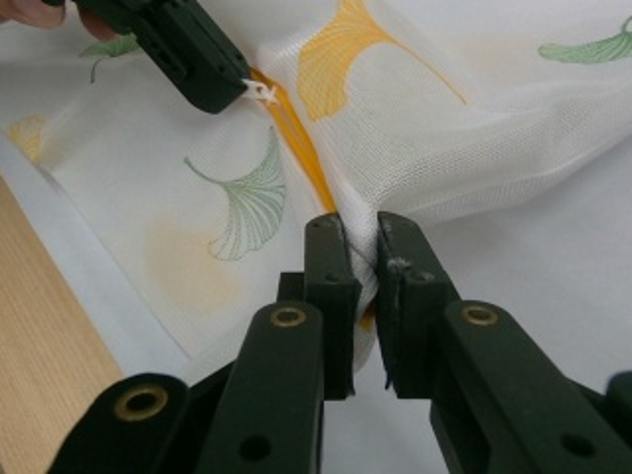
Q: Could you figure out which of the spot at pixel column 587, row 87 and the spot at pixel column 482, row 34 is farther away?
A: the spot at pixel column 482, row 34
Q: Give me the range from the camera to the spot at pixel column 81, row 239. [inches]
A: approx. 8.0 inches
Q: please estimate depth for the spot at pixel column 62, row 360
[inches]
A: approx. 7.8 inches
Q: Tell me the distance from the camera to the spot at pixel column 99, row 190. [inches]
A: approx. 8.3 inches
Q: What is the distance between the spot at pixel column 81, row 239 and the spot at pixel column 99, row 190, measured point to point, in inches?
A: approx. 1.0 inches
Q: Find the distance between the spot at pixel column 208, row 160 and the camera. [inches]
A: approx. 7.7 inches
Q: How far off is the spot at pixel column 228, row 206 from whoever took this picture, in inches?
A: approx. 7.3 inches
